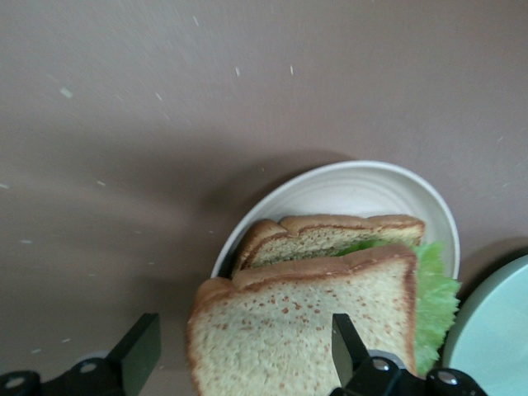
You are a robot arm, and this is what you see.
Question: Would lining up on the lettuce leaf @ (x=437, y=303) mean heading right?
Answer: yes

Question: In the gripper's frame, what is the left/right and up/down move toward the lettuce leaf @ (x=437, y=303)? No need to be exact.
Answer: It's 14 centimetres right and 2 centimetres down.

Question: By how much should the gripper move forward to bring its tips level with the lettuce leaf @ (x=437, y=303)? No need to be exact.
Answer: About 8 centimetres, forward only.

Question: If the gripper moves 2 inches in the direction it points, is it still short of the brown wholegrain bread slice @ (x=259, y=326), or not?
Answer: no

